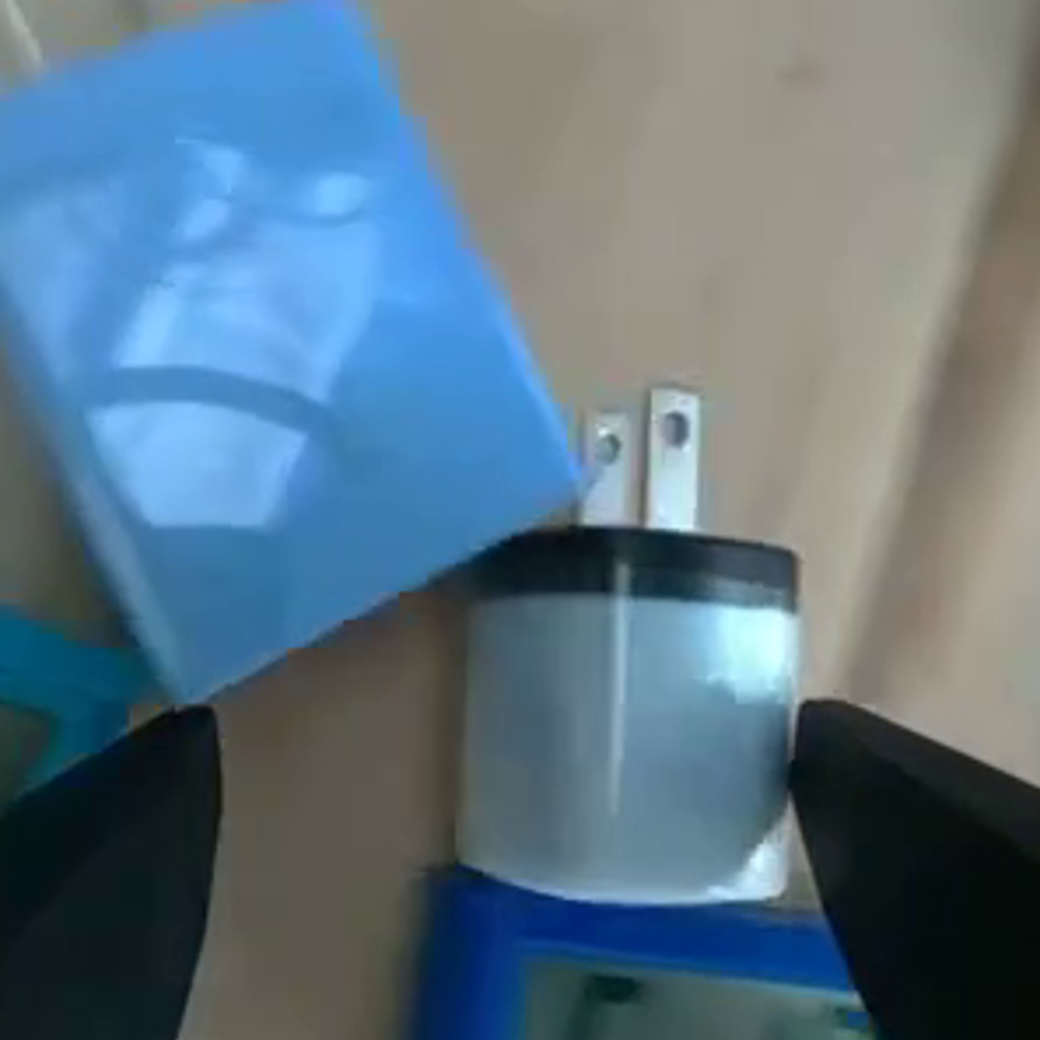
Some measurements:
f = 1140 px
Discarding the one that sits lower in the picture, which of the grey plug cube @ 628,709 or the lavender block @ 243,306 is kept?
the lavender block
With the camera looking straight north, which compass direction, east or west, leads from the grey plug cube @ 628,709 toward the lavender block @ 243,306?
west
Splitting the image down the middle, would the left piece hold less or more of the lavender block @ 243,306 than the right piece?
more
